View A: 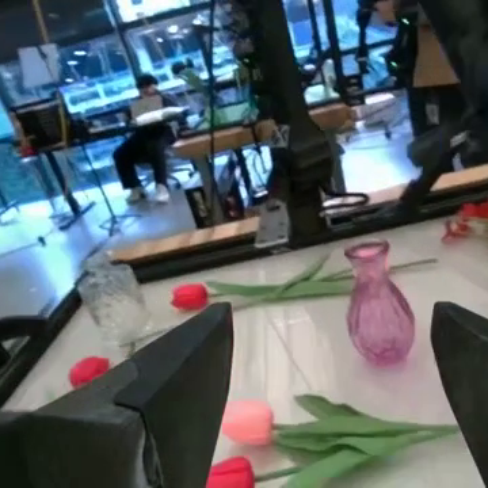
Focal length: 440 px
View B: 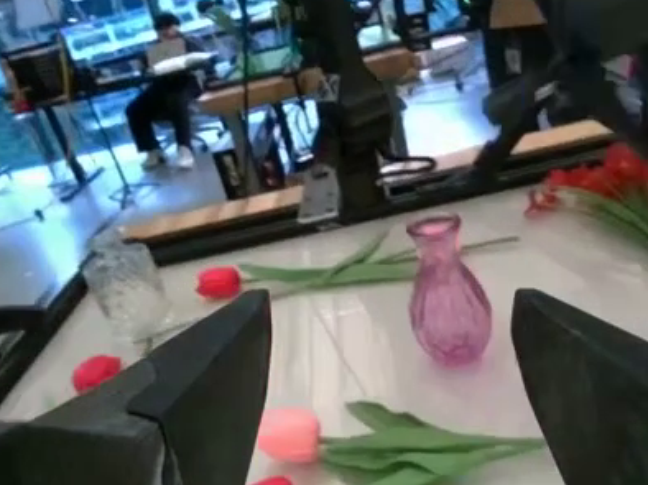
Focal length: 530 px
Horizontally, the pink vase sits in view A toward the right.
